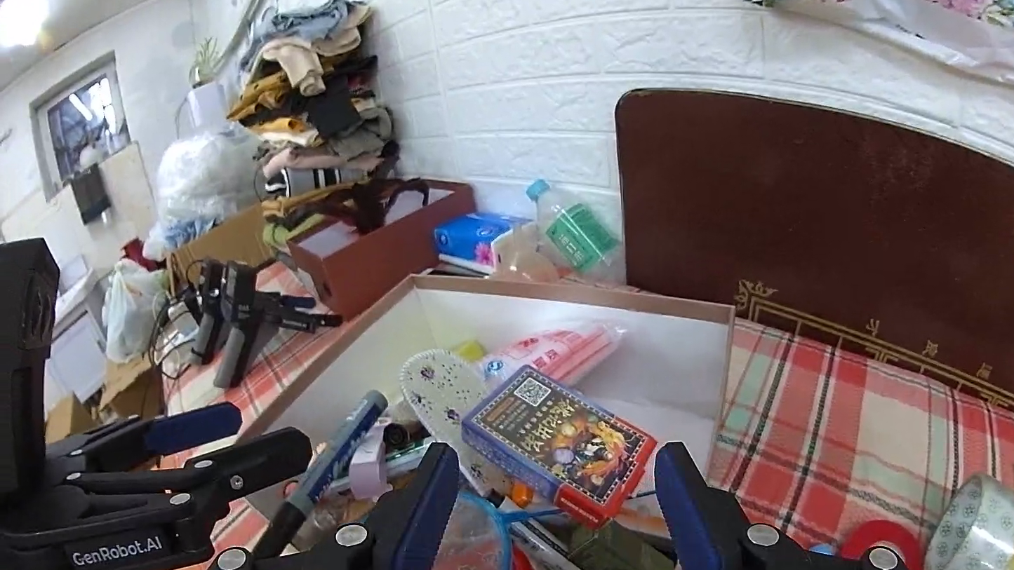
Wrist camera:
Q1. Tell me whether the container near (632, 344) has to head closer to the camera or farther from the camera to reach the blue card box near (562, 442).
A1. Closer

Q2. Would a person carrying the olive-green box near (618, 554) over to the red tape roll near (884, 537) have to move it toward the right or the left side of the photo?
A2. Right

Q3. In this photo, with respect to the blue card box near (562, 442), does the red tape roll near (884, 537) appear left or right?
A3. Right

